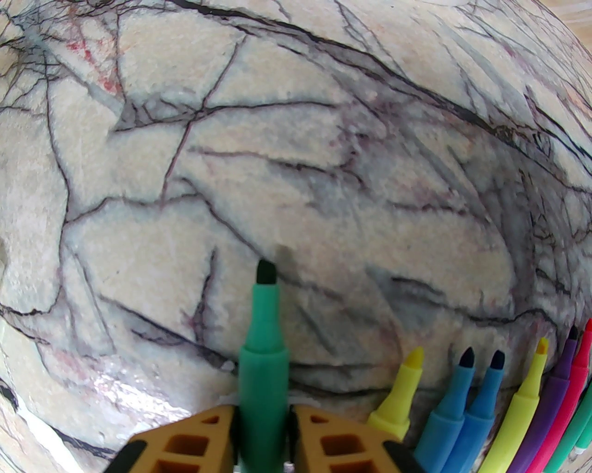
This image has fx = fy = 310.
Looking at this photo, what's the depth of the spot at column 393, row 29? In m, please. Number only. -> 0.107
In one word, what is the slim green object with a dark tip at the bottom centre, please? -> Marker
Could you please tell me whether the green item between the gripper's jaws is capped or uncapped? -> Uncapped
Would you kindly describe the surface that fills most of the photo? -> A pale, marble-patterned surface with dark veins
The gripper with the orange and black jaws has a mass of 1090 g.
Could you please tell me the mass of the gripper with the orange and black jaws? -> The gripper has a mass of 1090 g.
